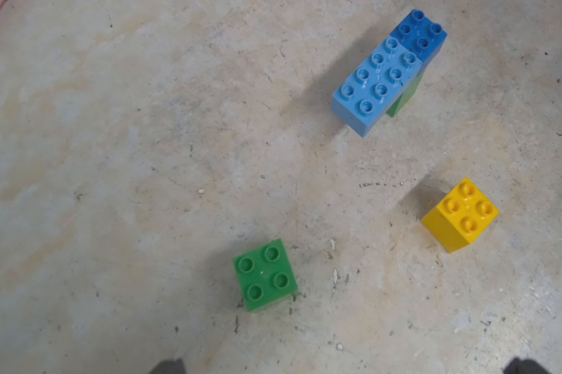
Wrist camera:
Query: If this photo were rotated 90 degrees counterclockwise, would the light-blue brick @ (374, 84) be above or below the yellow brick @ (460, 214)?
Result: below
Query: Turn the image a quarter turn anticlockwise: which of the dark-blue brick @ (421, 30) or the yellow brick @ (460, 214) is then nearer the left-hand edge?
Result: the dark-blue brick
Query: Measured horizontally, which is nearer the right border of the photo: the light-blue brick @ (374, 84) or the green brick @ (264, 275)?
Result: the light-blue brick
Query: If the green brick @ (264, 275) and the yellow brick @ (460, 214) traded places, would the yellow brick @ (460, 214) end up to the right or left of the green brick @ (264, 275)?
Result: left
